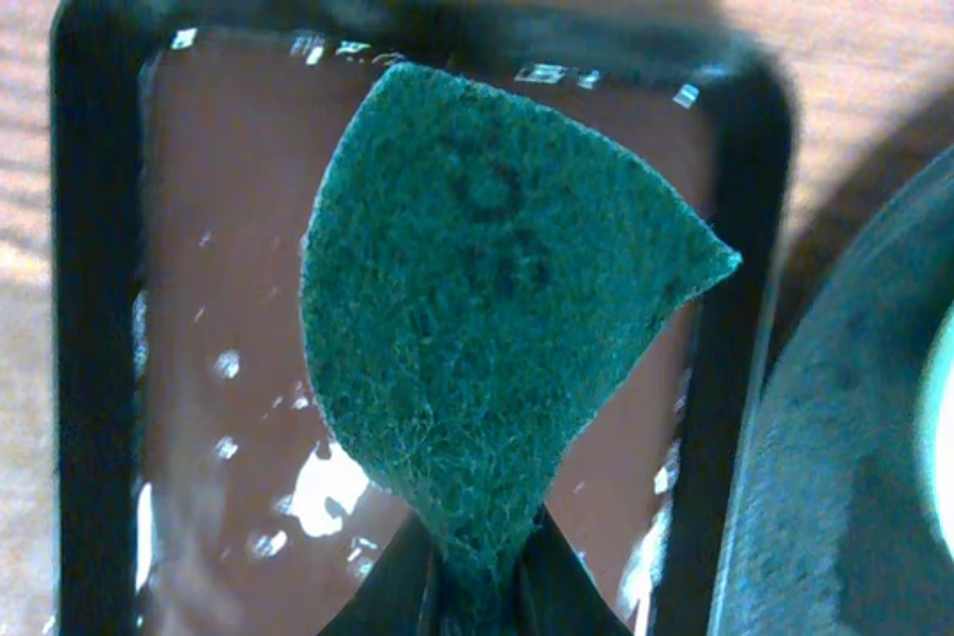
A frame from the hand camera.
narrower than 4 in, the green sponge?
yes

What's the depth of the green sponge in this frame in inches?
3.1 in

